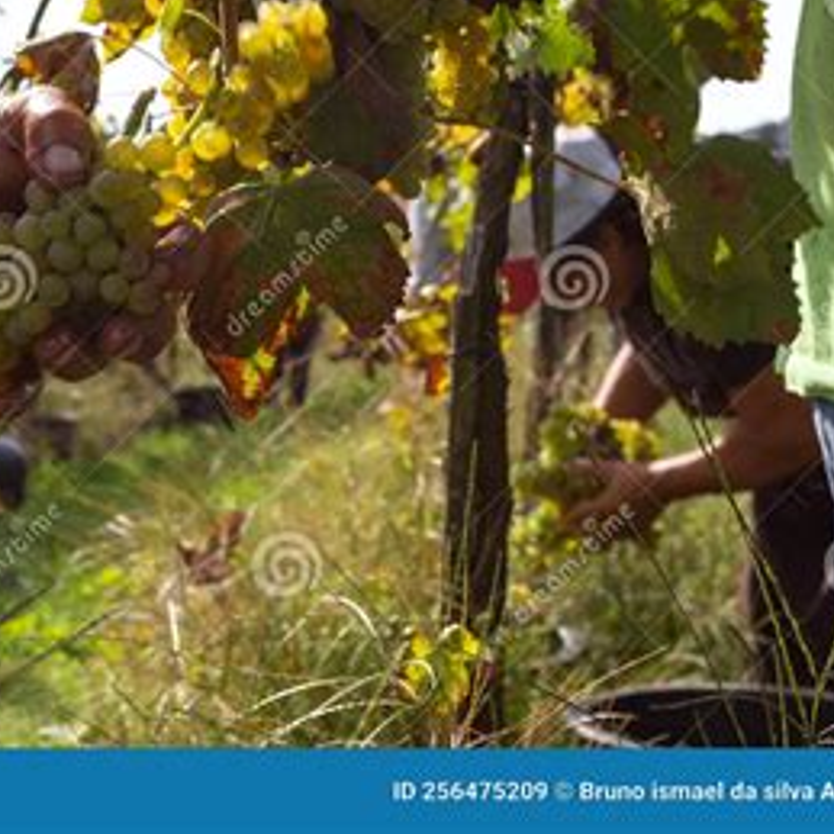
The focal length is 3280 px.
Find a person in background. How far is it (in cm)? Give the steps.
Pixel: (703, 394)
Edge pixels: (561, 136), (832, 671)
Size in the image = √((832 - 561)² + (671 - 136)²) = 600 px
True size ≈ 85.0 cm
Distance = focal length · true size / size in the image = 3280 · 85.0 / 600 = 464.7 cm
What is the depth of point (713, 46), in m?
2.431
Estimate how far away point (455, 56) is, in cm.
267.6
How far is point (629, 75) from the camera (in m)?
2.425
